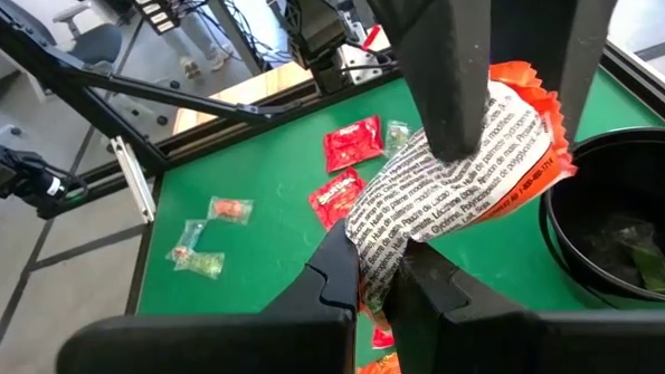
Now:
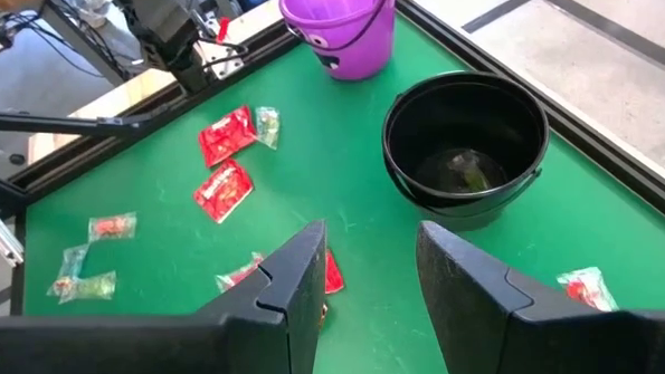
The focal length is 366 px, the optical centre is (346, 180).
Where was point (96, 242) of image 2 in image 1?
[213, 221]
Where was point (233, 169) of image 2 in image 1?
[352, 179]
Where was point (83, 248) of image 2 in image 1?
[202, 223]
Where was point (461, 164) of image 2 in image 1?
[632, 238]
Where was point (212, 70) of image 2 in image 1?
[350, 74]
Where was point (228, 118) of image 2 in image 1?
[357, 126]
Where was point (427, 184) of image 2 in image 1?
[579, 248]
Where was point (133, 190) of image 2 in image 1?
[254, 178]
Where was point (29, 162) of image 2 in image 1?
[174, 132]
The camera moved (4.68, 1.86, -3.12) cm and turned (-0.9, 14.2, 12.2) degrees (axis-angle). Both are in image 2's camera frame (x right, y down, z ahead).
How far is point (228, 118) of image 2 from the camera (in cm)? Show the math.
Same point in image 1: (357, 126)
Lens distortion: small
Without the rotation = (357, 126) rotated by (0.9, -14.2, -12.2) degrees = (253, 127)
Disparity in x = 253 - 228 = 25 px
Pixels from centre = 253 - 346 = -93 px
Depth = (focal length * move right - pixels from centre * move ahead) / disparity = (366 * 4.68 - (-93) * (-3.12)) / 25 = (1712.88 - 290.16) / 25 = 1422.72 / 25 = 56.9 cm
